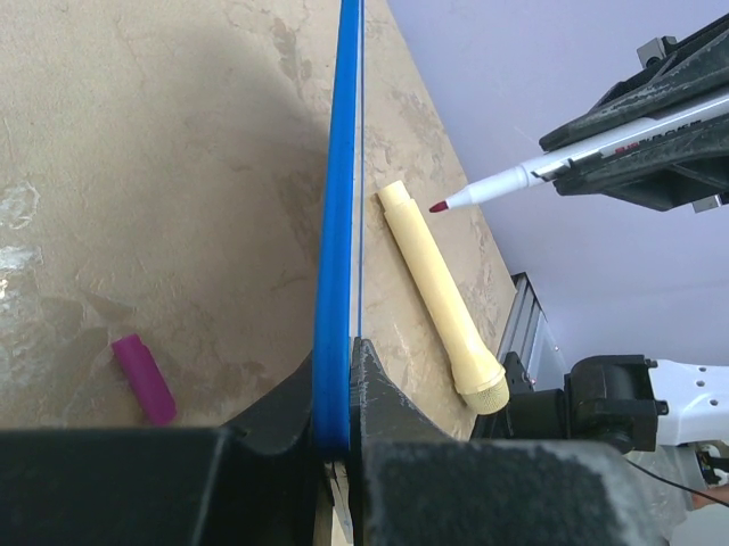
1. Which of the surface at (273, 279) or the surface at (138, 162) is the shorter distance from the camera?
the surface at (138, 162)
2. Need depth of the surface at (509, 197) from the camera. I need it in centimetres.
66.7 centimetres
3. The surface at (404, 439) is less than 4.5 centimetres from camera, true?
no
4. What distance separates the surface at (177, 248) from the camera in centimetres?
22.9 centimetres
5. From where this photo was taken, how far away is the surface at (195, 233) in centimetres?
24.1 centimetres
